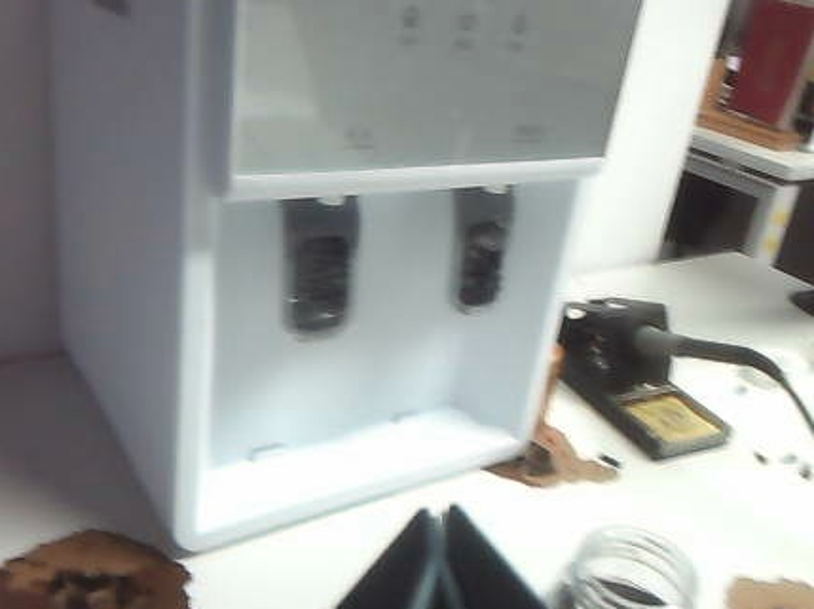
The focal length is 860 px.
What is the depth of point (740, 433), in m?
0.641
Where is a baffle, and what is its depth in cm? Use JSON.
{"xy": [319, 262], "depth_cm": 41.3}
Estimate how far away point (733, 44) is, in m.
1.601
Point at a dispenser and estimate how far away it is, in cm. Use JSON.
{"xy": [384, 36], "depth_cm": 36.3}
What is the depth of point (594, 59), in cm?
43.5
